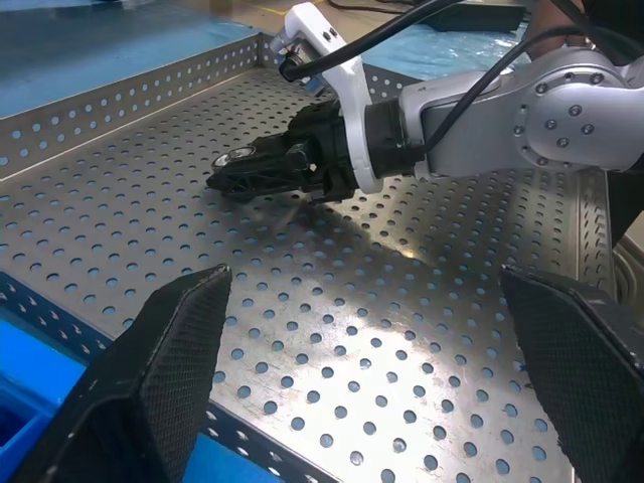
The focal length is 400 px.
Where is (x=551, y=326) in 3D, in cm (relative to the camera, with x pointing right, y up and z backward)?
(4.7, -1.7, -8.0)

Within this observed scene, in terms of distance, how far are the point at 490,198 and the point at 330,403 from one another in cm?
23.3

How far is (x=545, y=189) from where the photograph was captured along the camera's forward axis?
359 mm

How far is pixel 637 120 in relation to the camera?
0.652 ft

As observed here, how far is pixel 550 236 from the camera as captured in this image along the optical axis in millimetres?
305

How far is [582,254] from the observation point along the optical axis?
28.3cm

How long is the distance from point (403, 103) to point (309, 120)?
0.205 feet

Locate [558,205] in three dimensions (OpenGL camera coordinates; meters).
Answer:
(0.207, 0.035, -0.340)

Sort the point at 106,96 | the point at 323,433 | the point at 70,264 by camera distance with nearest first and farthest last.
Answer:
1. the point at 323,433
2. the point at 70,264
3. the point at 106,96

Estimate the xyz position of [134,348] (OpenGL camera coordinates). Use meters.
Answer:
(-0.032, -0.018, -0.067)

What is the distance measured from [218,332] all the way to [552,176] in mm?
390

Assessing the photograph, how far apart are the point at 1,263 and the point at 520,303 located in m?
0.281

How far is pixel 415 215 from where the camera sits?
0.308 meters

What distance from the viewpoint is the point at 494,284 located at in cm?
26.0

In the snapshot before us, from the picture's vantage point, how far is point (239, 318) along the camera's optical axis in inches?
8.71

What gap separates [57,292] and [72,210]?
0.080m

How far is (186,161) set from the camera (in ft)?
1.113

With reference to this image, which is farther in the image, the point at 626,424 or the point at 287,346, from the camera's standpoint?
the point at 287,346

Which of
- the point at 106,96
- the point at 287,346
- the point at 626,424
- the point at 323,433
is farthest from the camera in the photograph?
the point at 106,96

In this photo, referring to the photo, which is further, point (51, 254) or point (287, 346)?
point (51, 254)

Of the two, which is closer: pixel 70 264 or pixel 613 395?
pixel 613 395

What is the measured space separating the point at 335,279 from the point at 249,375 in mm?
83

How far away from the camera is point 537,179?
37.1cm
